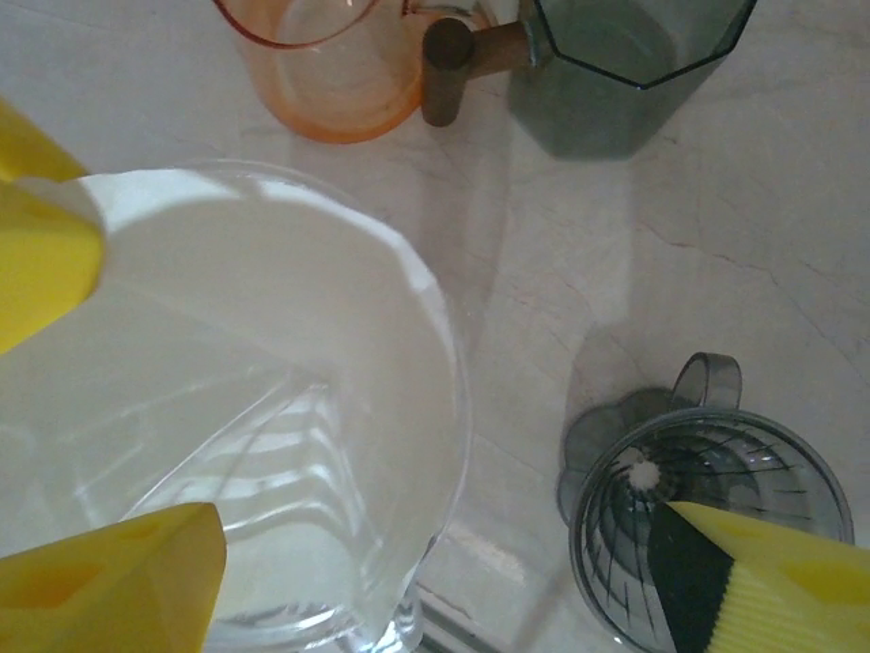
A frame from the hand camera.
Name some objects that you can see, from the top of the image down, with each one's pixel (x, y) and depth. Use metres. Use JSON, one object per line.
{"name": "orange glass mug", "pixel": [331, 71], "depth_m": 0.292}
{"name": "gray glass mug", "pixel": [590, 78], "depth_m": 0.223}

